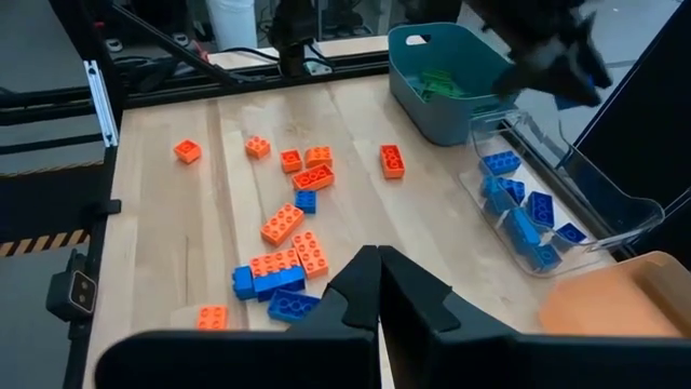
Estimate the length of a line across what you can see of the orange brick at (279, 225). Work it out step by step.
True size ≈ 6.6 cm
Opposite edges: (266, 240), (296, 208)
Apparent size = √((296 - 266)² + (240 - 208)²) = 44 px
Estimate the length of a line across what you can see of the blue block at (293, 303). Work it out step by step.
True size ≈ 3.6 cm
Opposite edges: (289, 322), (296, 293)
Apparent size = √((296 - 289)² + (322 - 293)²) = 30 px
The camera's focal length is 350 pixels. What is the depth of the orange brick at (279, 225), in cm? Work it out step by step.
Depth = focal length × true size / apparent size = 350 × 6.6 / 44 = 52.5 cm
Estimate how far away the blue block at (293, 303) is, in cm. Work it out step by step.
Depth = focal length × true size / apparent size = 350 × 3.6 / 30 = 42.0 cm
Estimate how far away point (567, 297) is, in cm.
45.4
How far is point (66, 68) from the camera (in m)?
2.248
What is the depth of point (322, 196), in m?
0.578
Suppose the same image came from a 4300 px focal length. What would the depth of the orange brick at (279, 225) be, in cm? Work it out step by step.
Depth = focal length × true size / apparent size = 4300 × 6.6 / 44 = 645.0 cm
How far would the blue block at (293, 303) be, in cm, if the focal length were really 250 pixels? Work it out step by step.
Depth = focal length × true size / apparent size = 250 × 3.6 / 30 = 30.0 cm
